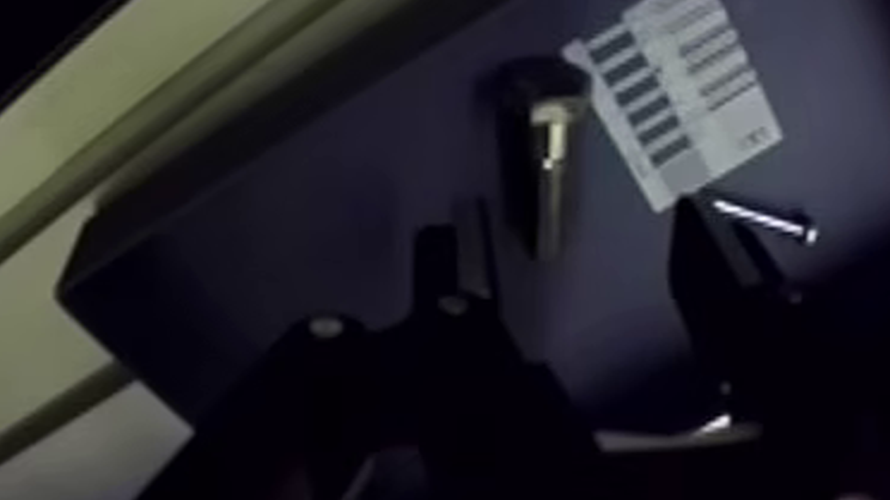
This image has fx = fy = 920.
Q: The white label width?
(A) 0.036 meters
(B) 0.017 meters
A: A
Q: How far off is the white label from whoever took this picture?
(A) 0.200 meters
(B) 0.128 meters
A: A
